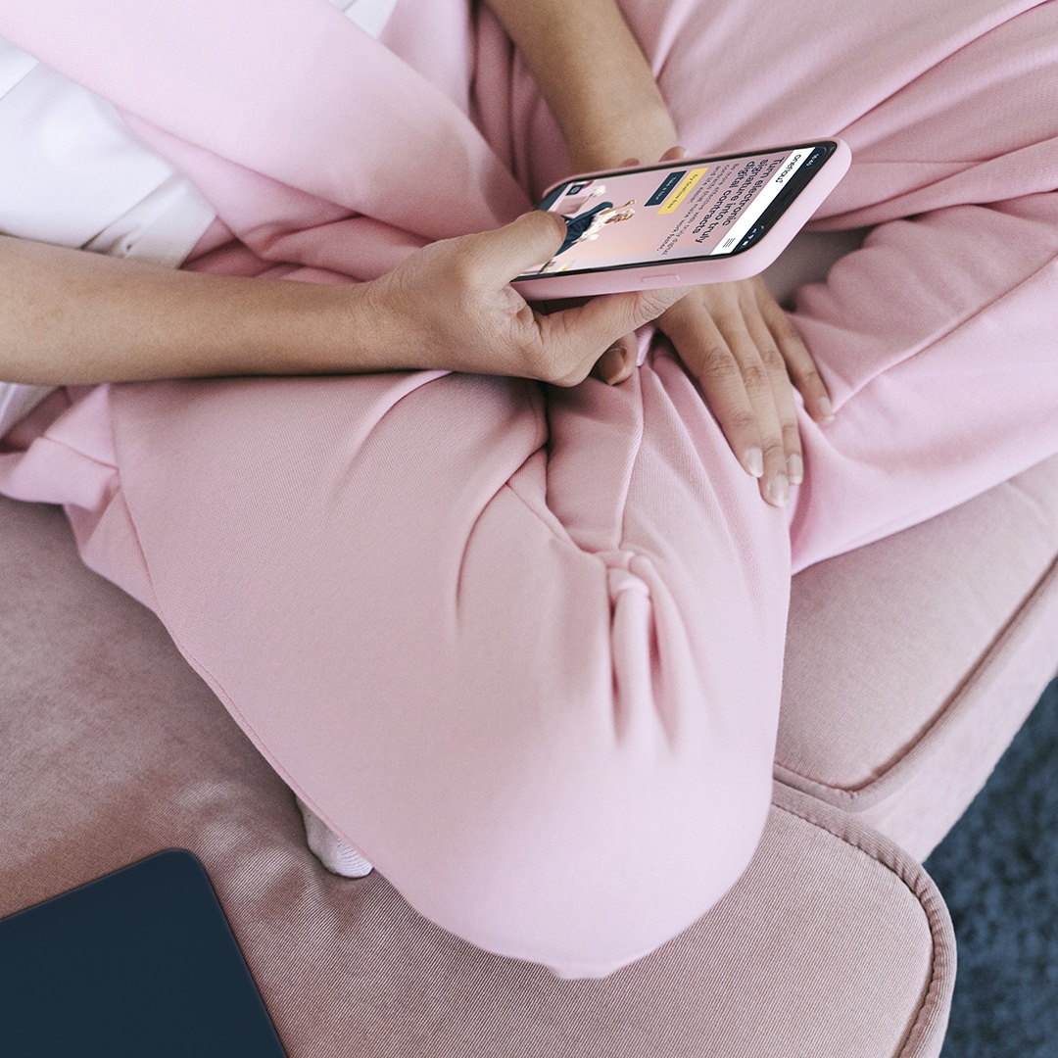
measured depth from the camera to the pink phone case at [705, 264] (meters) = 0.528
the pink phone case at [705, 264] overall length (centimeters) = 13.6
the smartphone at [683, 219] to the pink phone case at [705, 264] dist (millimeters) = 48
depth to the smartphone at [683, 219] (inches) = 22.3
